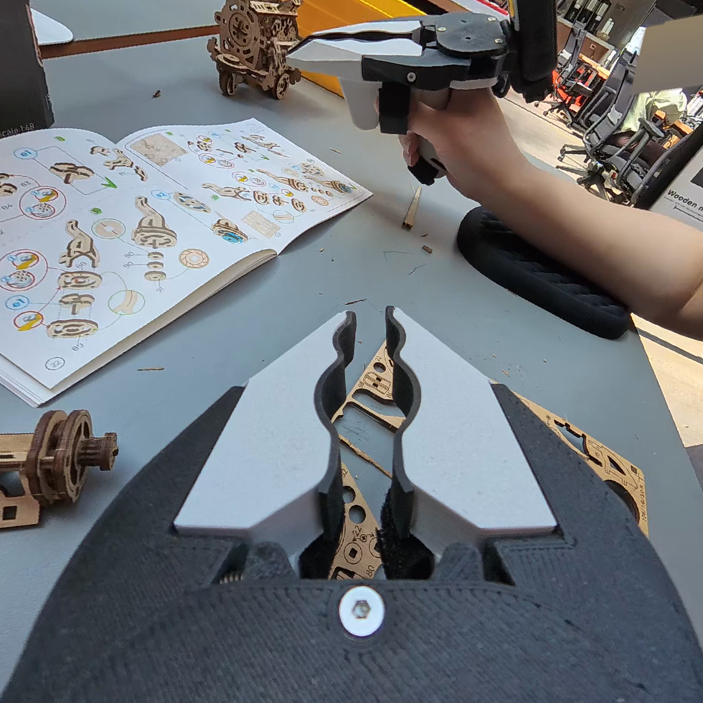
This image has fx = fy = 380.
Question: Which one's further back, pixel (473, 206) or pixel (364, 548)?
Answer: Pixel (473, 206).

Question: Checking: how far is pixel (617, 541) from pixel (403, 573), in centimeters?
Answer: Approximately 11.6cm.

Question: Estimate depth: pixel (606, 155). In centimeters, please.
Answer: Approximately 298.1cm.

